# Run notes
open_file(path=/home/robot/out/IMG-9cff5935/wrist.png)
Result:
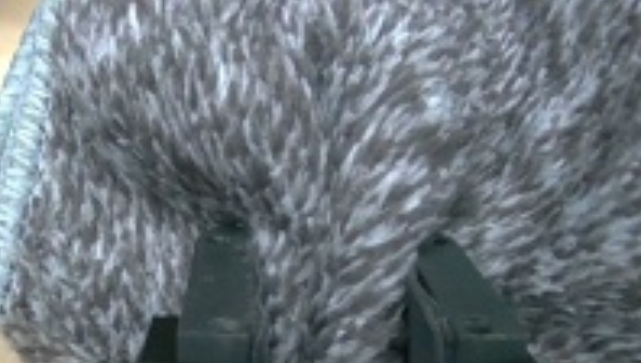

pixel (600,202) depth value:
9.6 centimetres
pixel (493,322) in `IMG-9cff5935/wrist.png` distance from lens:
7.6 centimetres
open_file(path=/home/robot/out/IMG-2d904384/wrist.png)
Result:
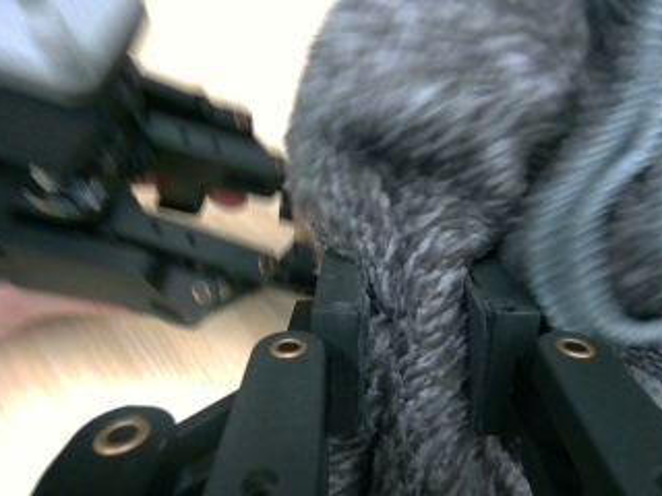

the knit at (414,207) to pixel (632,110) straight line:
4.3 centimetres
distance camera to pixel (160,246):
12.7 centimetres
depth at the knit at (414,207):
8.9 centimetres
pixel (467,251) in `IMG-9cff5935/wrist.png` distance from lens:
9.7 centimetres
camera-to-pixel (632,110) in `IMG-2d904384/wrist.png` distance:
7.7 centimetres
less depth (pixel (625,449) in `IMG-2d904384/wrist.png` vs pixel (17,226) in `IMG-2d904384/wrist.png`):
Pixel (625,449) in `IMG-2d904384/wrist.png`
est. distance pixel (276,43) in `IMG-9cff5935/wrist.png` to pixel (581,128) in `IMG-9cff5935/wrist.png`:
4.2 centimetres
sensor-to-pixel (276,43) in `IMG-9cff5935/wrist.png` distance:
9.4 centimetres
